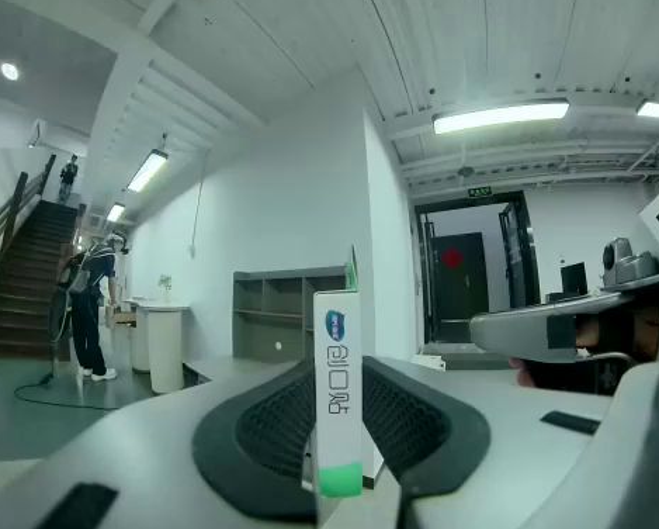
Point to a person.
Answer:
(90, 310)

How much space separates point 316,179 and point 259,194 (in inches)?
19.76

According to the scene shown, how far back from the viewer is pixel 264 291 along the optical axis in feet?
3.88

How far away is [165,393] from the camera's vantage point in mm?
1242

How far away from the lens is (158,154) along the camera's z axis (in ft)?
5.04

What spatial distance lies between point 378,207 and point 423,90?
1283 millimetres

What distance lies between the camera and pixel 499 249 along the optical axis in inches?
133.99

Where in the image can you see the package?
(337, 393)

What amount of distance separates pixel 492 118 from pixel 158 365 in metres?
3.10

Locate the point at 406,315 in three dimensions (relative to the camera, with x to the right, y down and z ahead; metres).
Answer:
(0.626, 0.419, 1.641)

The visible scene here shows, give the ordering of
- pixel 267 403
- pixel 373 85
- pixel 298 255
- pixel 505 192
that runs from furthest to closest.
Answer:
pixel 505 192
pixel 373 85
pixel 298 255
pixel 267 403

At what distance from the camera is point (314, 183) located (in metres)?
1.25

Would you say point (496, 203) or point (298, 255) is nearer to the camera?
point (298, 255)

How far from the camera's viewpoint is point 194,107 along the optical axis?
1.44 metres

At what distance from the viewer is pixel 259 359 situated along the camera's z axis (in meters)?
1.28

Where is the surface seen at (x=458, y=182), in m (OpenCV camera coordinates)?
(1.894, -1.204, 2.701)

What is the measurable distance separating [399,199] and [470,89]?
1.17 meters

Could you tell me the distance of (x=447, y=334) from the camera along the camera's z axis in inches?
138.76

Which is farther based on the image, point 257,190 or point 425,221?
point 425,221
